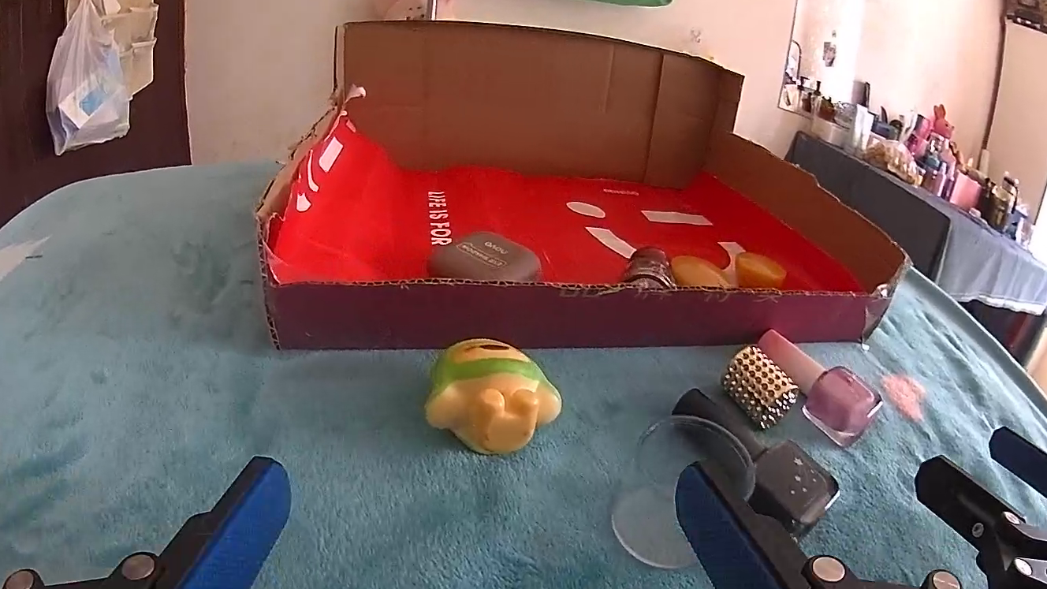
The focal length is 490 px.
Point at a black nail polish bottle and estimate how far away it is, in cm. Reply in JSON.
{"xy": [788, 482], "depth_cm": 14.0}
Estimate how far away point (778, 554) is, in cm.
6.7
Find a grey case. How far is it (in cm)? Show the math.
Location: (485, 258)
Edges: (430, 254), (539, 259)
Size in pixels = sqrt((539 - 430)^2 + (259 - 254)^2) = 109 px
True size: about 5.6 cm
Depth = focal length * true size / size in pixels = 490 * 5.6 / 109 = 25.2 cm
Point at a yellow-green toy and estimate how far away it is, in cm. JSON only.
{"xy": [493, 400], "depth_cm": 15.1}
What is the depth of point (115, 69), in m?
0.625
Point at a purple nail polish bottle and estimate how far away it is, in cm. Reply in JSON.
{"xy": [840, 396], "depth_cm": 18.3}
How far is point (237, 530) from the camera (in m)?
0.081
